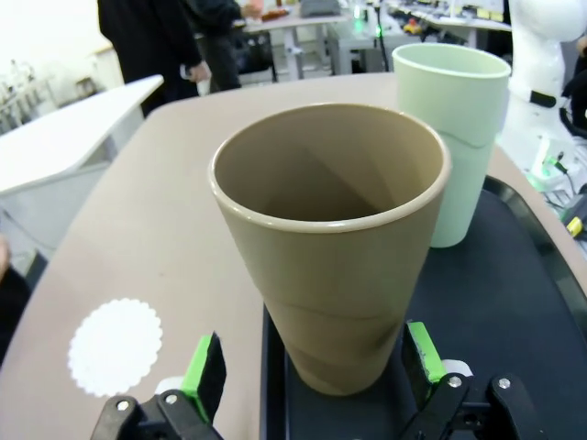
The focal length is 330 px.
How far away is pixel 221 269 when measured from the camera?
0.293 meters

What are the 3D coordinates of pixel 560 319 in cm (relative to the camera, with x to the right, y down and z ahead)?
(21.6, 7.6, 19.9)

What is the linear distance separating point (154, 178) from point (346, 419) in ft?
1.267

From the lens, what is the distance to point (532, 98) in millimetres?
468

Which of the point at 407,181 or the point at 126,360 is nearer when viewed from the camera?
the point at 407,181

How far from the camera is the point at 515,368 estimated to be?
183mm

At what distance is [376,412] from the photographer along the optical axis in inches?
7.22

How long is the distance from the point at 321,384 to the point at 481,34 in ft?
8.471

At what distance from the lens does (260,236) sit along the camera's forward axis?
3.71 inches

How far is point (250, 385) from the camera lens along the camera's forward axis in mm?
210

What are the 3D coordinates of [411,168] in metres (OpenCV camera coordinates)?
(0.051, -0.024, 0.135)

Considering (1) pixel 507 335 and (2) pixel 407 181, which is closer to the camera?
(2) pixel 407 181

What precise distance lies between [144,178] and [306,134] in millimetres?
367

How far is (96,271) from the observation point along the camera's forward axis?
1.026 feet

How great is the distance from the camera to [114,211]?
1.288ft

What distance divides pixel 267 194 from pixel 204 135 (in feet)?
1.354

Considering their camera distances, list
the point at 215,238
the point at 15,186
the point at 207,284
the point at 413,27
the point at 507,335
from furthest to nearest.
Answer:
the point at 413,27 > the point at 15,186 > the point at 215,238 > the point at 207,284 > the point at 507,335

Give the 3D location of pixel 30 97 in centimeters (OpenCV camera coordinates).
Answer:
(-426.4, -207.4, 397.6)

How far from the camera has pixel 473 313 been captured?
8.81 inches

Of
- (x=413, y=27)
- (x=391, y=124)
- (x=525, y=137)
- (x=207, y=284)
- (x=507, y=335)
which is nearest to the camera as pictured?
(x=391, y=124)

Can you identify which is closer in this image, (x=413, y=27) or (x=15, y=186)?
(x=15, y=186)

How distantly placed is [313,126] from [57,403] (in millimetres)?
286

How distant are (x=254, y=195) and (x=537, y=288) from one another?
24.8 cm
